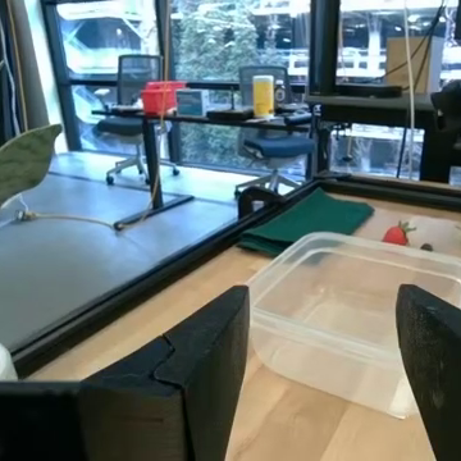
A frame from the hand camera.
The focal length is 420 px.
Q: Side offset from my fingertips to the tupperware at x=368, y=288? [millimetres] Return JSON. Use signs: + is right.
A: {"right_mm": 74}
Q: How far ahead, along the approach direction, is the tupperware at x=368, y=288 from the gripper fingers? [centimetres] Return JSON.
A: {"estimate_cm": 29.8}
